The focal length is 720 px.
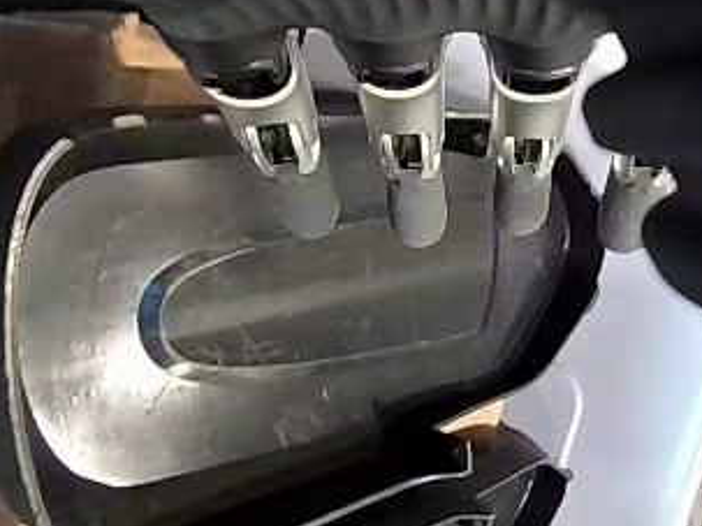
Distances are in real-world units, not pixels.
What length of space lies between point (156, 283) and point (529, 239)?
190 mm

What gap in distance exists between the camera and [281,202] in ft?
0.56

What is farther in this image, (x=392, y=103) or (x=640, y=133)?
(x=392, y=103)

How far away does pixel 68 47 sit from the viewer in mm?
236

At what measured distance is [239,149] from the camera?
242 mm

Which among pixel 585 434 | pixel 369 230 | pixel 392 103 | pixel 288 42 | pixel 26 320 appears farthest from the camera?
pixel 585 434

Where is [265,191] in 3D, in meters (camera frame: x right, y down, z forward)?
(-0.027, -0.023, 0.252)

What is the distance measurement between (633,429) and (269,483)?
23.1cm

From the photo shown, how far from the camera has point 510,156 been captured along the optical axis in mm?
161

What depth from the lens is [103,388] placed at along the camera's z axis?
0.741ft

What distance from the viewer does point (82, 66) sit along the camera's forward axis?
0.757ft

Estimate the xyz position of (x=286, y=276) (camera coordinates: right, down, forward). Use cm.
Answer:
(-2.2, 0.6, 26.5)

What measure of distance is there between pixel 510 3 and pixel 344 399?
219 mm

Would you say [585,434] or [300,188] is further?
[585,434]

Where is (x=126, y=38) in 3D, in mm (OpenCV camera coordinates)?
(-60, -60, 223)

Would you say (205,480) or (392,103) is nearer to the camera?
(392,103)

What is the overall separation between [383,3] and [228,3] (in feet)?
0.06

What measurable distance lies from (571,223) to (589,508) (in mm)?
168

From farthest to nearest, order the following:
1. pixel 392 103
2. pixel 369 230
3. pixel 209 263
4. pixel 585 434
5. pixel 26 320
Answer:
pixel 585 434
pixel 369 230
pixel 209 263
pixel 26 320
pixel 392 103

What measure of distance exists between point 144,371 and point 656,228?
0.19 m

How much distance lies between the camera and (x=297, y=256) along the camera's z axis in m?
0.27

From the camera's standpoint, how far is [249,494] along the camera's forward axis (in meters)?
0.26

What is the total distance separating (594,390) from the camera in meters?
0.41
